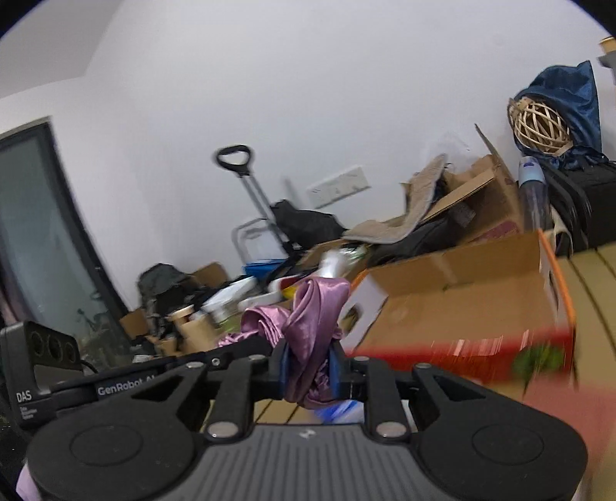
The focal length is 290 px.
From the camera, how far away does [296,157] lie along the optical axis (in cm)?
108.2

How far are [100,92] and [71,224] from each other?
1007 mm

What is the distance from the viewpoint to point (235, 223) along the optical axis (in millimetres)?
1389

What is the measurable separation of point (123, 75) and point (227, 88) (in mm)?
975

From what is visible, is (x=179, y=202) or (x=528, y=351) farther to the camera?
(x=179, y=202)

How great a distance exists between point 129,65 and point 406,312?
2018mm

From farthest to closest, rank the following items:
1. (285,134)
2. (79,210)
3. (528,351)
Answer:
(79,210)
(285,134)
(528,351)

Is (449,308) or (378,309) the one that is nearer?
(449,308)

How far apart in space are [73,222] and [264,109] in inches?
58.46

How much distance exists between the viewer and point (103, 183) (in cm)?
154.3

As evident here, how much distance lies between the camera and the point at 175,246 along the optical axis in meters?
1.69

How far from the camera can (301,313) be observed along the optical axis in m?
0.13

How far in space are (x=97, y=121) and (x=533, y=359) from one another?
2.54m

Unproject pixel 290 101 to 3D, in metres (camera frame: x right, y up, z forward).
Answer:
(-0.071, 0.694, 0.965)

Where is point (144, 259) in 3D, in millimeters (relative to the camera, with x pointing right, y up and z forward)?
(-1129, 137, 1741)

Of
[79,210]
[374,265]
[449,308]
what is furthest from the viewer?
[79,210]

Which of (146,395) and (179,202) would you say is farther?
(179,202)

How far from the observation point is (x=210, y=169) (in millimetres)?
1295

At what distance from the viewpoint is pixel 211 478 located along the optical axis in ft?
0.14

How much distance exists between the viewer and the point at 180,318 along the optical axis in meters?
0.66

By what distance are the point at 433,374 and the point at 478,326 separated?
0.31 m

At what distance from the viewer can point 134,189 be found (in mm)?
1619

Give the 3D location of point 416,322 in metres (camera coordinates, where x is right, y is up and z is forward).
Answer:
(0.165, -0.067, 0.417)
